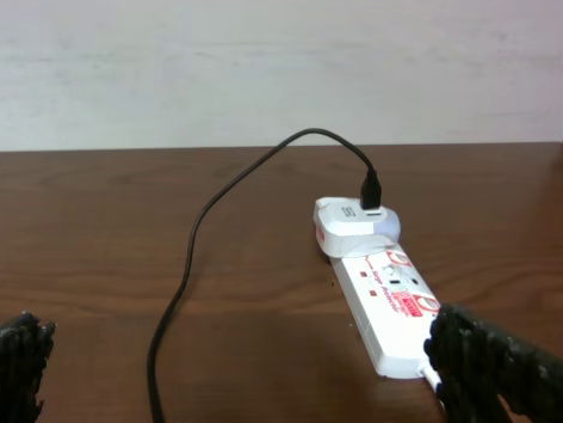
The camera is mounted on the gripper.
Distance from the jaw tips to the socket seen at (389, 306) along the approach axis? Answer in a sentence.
Along where the gripper points, the separation between its tips and the socket seen at (389, 306) is 166 mm.
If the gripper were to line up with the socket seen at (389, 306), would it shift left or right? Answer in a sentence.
To grasp the socket seen at (389, 306), the jaws have to slide right.
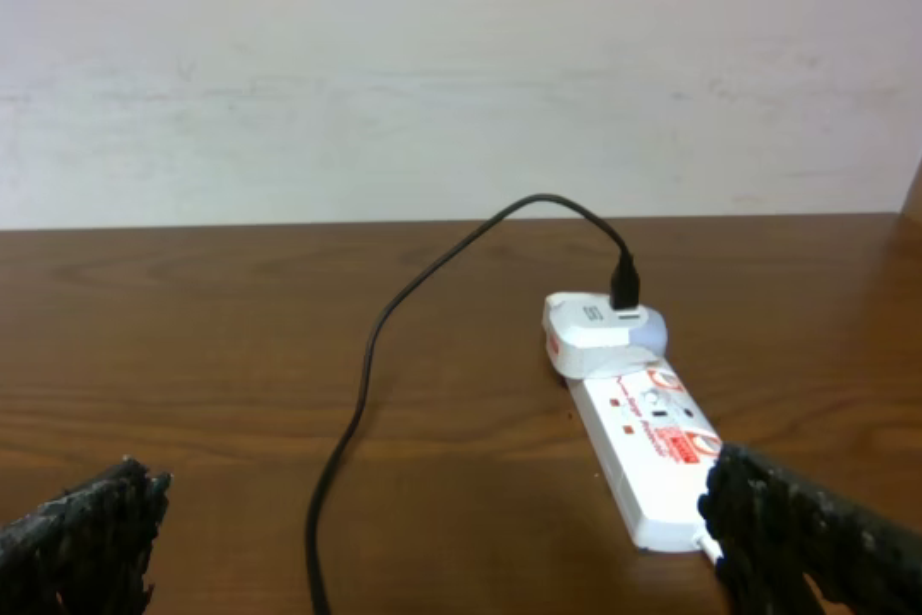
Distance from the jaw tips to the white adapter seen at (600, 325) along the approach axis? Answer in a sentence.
Along where the gripper points, the separation between its tips and the white adapter seen at (600, 325) is 232 mm.
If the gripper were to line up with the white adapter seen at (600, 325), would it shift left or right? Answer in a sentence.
To grasp the white adapter seen at (600, 325), the jaws have to slide right.
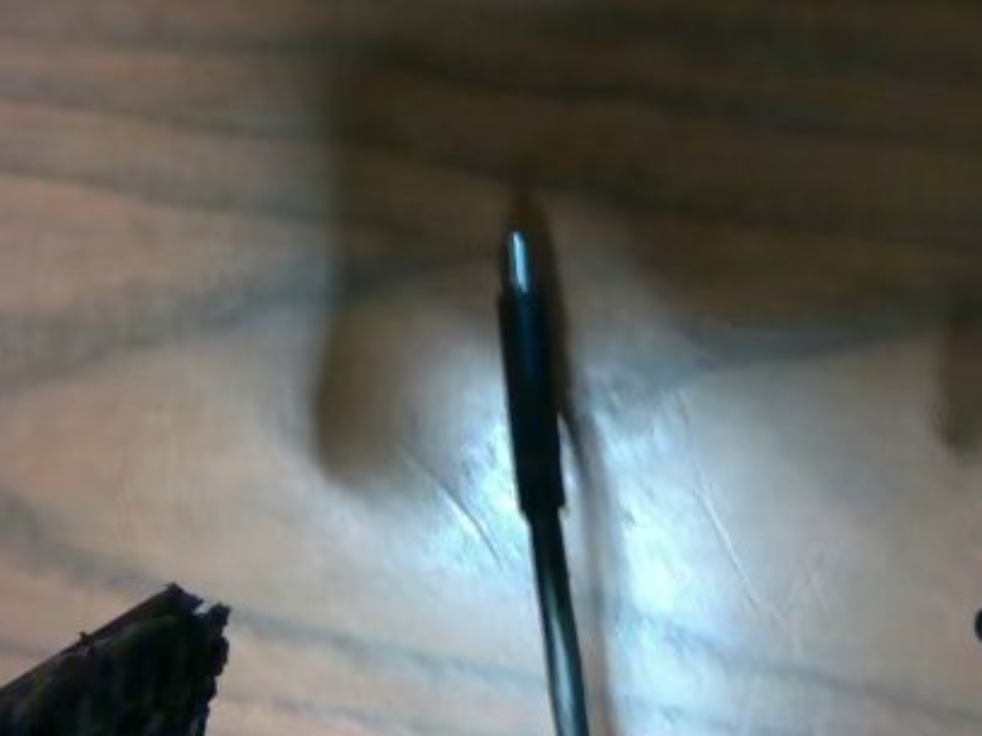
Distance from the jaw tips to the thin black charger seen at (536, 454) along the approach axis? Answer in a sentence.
Along where the gripper points, the separation between its tips and the thin black charger seen at (536, 454) is 25 mm.
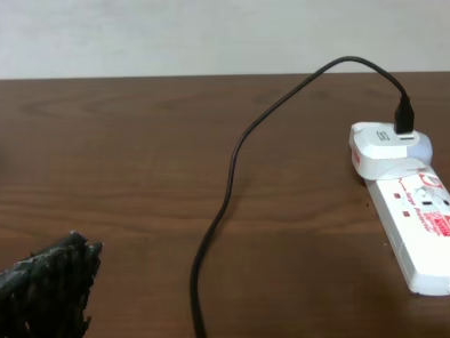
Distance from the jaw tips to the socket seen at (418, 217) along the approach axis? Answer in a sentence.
Along where the gripper points, the separation between its tips and the socket seen at (418, 217) is 176 mm.
